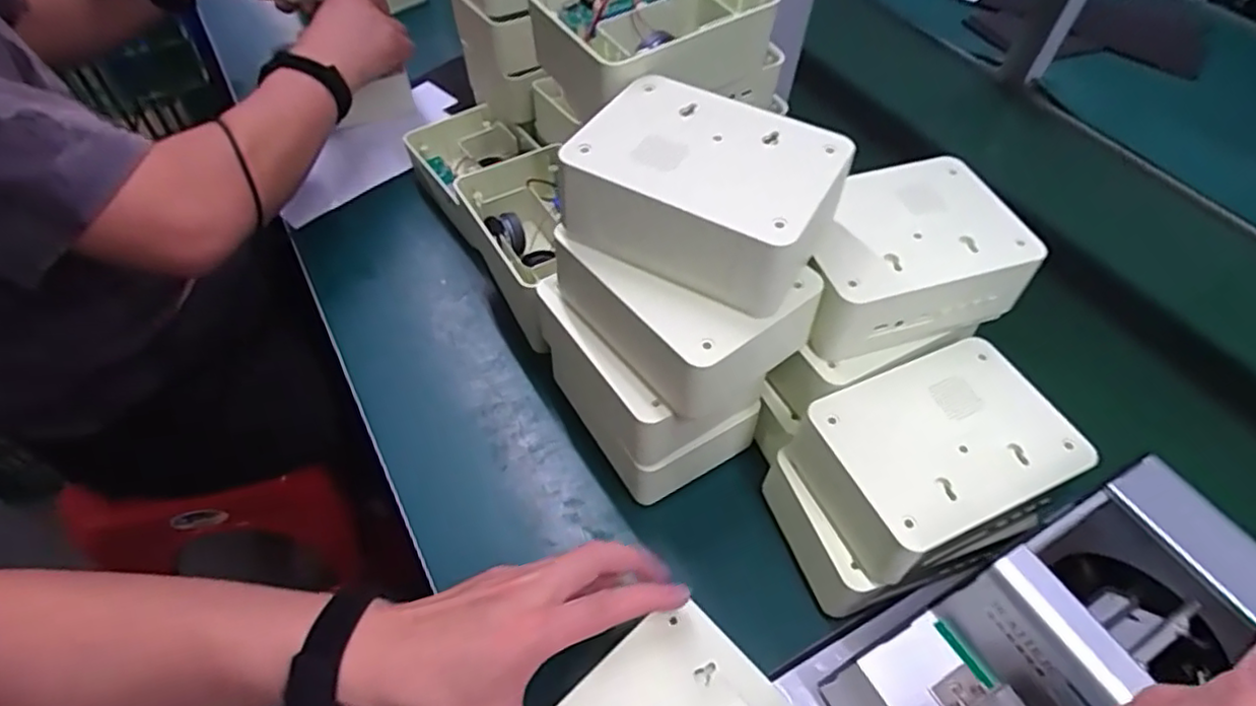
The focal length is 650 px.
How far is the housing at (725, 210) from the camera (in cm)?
37.6
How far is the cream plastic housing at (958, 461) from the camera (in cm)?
39.9
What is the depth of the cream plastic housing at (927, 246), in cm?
42.1
